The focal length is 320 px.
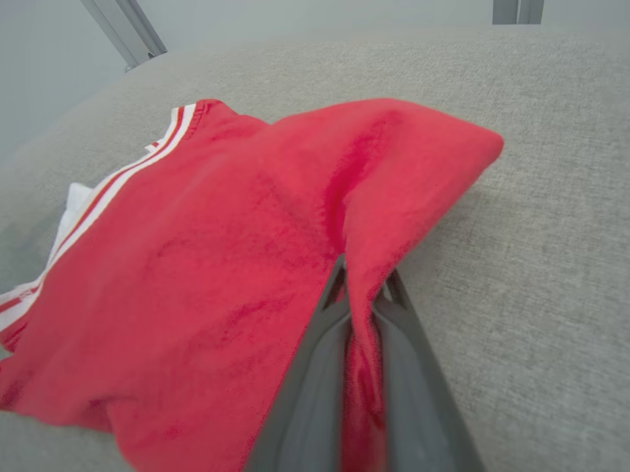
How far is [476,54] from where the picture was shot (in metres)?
0.218

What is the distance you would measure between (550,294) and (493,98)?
12.6 cm

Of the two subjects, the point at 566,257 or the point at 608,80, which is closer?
the point at 566,257

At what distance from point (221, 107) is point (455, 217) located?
0.191m

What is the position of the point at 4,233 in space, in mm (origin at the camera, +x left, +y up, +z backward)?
(255, 3, -283)

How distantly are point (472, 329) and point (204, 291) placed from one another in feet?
0.340

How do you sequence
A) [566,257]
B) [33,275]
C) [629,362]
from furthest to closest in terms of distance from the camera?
1. [33,275]
2. [566,257]
3. [629,362]

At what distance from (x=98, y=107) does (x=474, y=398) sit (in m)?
0.488

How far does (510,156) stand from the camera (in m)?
0.145

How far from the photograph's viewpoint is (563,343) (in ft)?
0.309

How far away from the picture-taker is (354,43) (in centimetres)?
29.7

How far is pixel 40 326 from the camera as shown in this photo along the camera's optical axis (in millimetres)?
172

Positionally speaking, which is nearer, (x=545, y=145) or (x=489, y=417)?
(x=489, y=417)

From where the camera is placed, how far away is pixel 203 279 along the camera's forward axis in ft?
0.457

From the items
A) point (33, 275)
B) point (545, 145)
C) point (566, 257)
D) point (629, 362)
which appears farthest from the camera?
point (33, 275)

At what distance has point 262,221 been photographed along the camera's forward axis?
136mm

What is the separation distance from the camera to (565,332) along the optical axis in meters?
0.096

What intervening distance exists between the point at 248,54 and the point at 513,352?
384 mm

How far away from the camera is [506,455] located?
85 mm

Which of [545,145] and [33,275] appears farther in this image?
[33,275]

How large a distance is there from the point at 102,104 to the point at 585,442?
515 millimetres

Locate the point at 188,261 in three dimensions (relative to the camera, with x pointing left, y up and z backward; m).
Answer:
(0.052, -0.011, -0.140)

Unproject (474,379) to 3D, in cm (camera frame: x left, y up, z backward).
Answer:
(-5.1, -4.6, -9.8)
